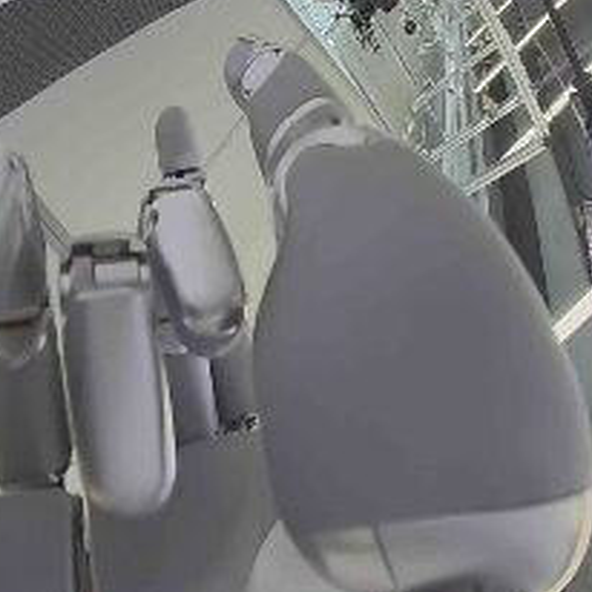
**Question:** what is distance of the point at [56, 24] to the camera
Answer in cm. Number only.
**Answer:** 26.3

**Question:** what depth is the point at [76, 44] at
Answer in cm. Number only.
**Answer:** 32.9

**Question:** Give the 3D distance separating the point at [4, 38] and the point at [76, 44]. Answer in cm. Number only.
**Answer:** 13.3

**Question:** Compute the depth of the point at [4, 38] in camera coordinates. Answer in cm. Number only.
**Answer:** 21.0

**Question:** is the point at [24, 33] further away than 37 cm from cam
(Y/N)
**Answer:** N.

